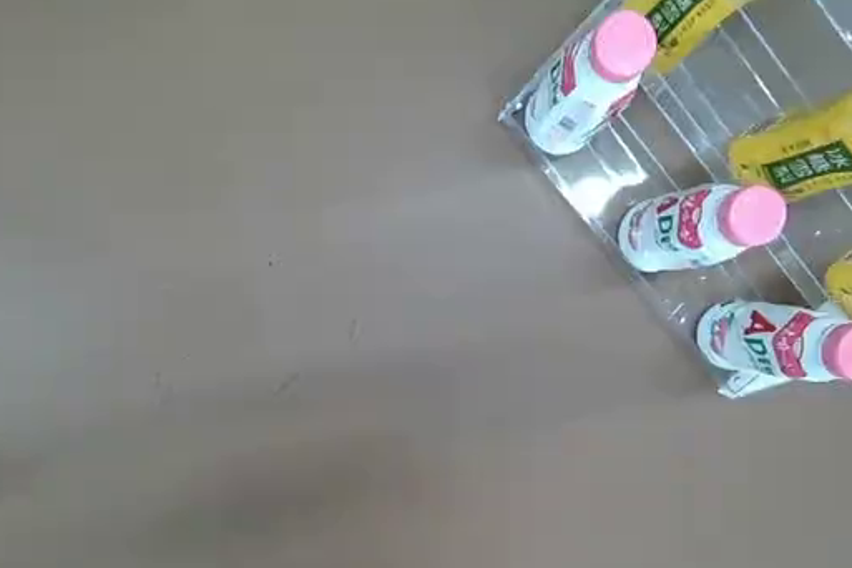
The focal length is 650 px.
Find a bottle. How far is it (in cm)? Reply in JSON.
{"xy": [588, 83], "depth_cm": 42.9}
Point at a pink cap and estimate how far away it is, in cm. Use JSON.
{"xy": [621, 42], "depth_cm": 39.9}
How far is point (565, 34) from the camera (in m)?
0.583
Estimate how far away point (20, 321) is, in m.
0.610
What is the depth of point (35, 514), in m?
0.638
